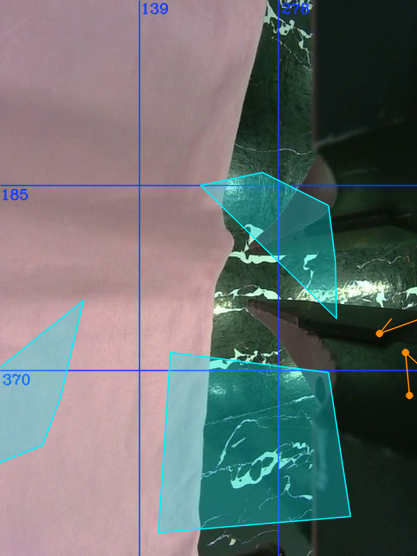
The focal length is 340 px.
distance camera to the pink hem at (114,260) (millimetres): 165
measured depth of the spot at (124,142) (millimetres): 155
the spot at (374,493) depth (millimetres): 31
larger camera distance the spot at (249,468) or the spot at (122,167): spot at (249,468)
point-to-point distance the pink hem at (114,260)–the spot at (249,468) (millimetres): 186
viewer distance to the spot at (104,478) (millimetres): 192
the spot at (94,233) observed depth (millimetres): 158
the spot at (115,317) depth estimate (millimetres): 173
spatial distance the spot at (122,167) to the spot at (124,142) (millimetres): 11
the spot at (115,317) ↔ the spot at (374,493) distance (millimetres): 156
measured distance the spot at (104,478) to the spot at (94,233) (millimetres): 140
